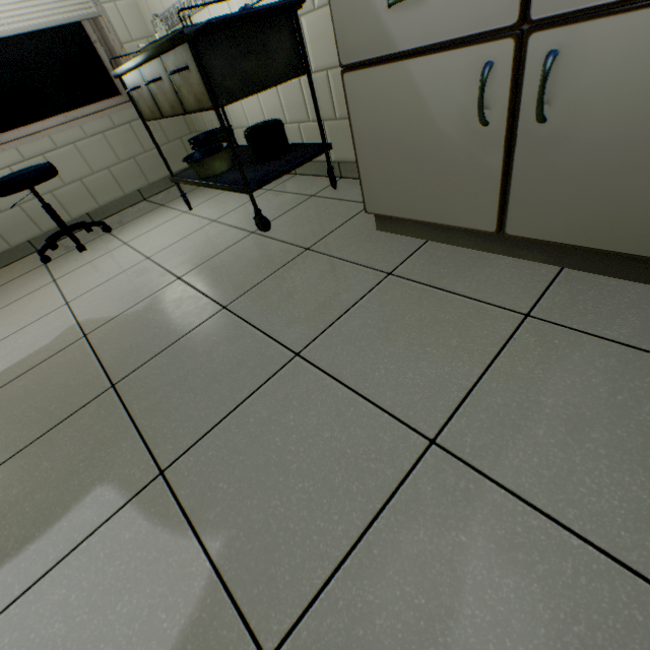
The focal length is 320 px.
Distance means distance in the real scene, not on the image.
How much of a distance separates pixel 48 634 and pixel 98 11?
3.81 metres

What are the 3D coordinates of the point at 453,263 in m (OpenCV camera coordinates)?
(0.49, -0.23, 1.23)

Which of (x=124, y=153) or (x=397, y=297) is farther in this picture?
(x=124, y=153)

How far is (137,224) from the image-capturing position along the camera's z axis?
264cm

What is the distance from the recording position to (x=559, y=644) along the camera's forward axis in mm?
484

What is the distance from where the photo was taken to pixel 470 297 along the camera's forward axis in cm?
107

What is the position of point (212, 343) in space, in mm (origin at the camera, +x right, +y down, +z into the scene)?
(-426, 71, 1232)

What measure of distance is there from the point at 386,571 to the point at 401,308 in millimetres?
743

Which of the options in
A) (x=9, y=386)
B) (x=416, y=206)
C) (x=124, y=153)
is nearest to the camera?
(x=416, y=206)

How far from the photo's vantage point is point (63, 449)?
1.02 meters

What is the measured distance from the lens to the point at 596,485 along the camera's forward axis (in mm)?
615

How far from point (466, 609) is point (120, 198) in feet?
12.2

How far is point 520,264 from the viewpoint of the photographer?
3.70 feet

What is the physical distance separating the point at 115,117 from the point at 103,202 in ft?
2.42

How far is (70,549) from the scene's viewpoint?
2.55ft

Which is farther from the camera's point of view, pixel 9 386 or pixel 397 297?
pixel 9 386

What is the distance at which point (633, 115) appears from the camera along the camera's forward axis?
2.37 ft

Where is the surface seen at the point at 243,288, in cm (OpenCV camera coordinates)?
(-37, -16, 148)

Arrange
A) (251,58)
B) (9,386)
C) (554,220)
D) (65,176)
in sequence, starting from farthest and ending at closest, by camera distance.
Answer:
(65,176), (251,58), (9,386), (554,220)

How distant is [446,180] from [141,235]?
7.26ft

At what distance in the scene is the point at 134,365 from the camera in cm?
126

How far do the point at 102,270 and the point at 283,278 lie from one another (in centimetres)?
140
